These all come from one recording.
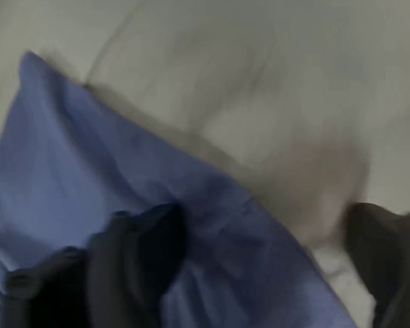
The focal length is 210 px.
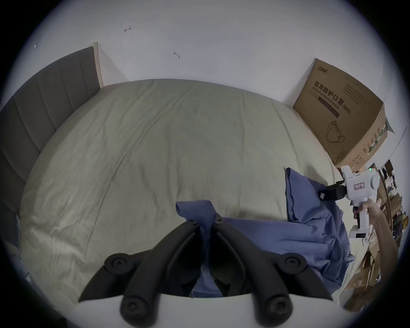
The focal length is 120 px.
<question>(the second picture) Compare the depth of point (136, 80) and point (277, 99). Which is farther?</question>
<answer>point (277, 99)</answer>
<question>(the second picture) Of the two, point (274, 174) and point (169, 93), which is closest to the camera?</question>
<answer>point (274, 174)</answer>
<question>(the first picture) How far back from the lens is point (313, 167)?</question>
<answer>about 8.8 cm</answer>
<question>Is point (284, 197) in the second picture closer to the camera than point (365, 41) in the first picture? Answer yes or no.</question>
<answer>no</answer>
